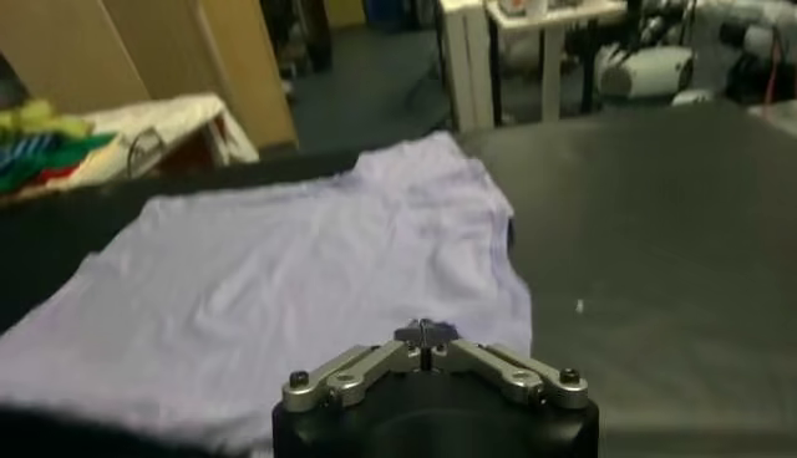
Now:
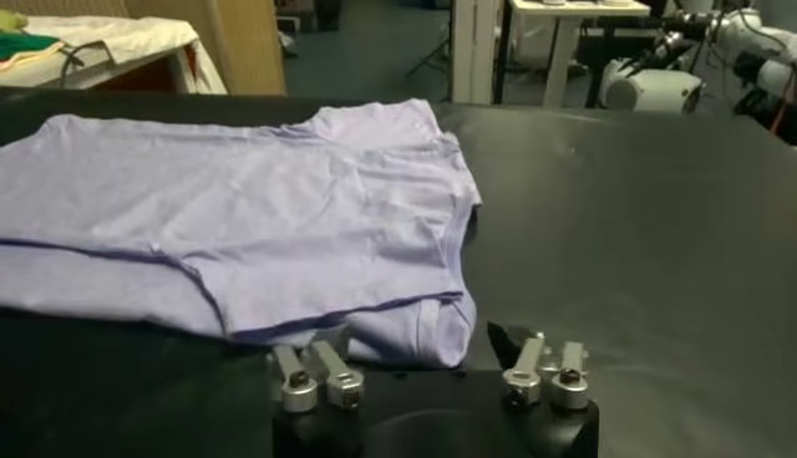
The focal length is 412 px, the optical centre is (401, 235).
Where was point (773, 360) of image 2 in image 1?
[761, 294]
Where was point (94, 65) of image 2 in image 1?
[149, 150]
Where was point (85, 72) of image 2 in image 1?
[143, 158]
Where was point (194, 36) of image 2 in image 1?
[221, 106]
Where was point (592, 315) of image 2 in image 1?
[618, 285]
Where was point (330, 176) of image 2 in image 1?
[386, 212]
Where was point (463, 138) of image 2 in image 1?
[486, 160]
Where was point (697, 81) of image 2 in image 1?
[689, 53]
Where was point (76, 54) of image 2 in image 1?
[137, 143]
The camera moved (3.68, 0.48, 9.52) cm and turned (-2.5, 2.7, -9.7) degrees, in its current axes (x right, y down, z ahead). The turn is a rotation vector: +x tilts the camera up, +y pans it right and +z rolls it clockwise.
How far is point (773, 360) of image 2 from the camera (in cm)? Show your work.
Match in image 1: (761, 294)
Lens distortion: small
Corrected for the turn = (761, 294) rotated by (2.5, -2.7, 9.7) degrees = (713, 329)
Shift in x = 713 − 773 = -60 px
Pixels from centre = 713 − 401 = 312 px
Depth = (focal length × move right − pixels from centre × move ahead) / shift = (412 × 3.68 − 312 × 9.52) / (-60) = (1516.16 − 2970.24) / (-60) = -1454.08 / (-60) = 24.2 cm
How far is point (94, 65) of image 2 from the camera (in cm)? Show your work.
Match in image 1: (149, 150)
Lens distortion: small
Corrected for the turn = (149, 150) rotated by (2.5, -2.7, 9.7) degrees = (139, 83)
Shift in x = 139 − 94 = 45 px
Pixels from centre = 139 − 401 = -262 px
Depth = (focal length × move right − pixels from centre × move ahead) / shift = (412 × 3.68 − (-262) × 9.52) / 45 = (1516.16 − (-2494.24)) / 45 = 4010.4 / 45 = 89.1 cm
